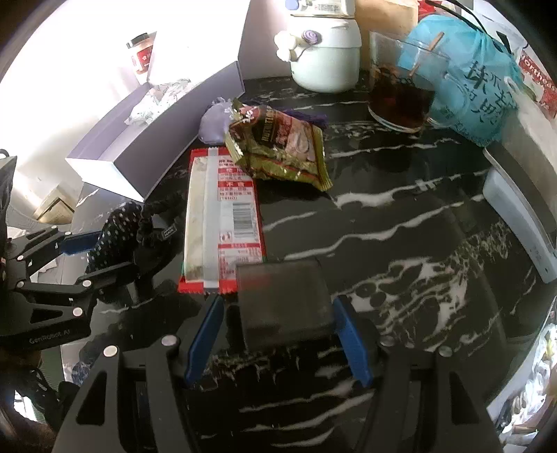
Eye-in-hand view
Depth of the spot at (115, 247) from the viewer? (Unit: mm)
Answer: 145
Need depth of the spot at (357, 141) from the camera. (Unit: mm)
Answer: 191
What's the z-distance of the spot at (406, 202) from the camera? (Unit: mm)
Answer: 153
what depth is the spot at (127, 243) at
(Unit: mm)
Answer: 153
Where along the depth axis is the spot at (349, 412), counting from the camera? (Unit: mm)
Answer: 93
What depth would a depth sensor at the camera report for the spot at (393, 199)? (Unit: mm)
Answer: 155
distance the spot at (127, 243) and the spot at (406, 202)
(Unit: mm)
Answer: 240
